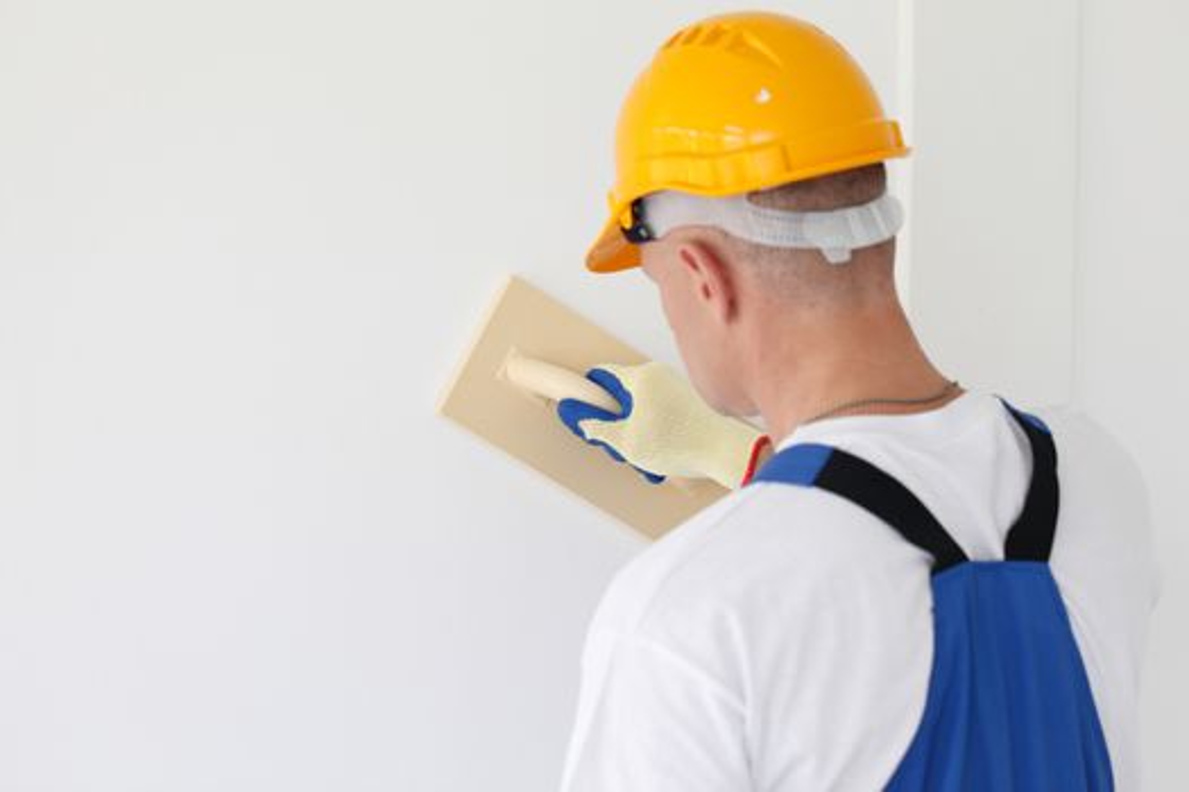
Q1. Where along the depth axis is the yellow work glove at pixel (664,426), counting from the camera?
A1. 223 centimetres

Q2. Is the plastering trowel at pixel (528,397) or is the yellow hard hat at pixel (739,118) the farther one from the camera?
A2. the plastering trowel

Q3. Determine the additional camera distance of pixel (302,664) over pixel (628,195).
A3. 50 centimetres

Q4. What's the camera depth reading for pixel (916,440)?
A4. 164 centimetres

Q5. Can you tell how far pixel (859,324) is from the camera?
A5. 167 centimetres

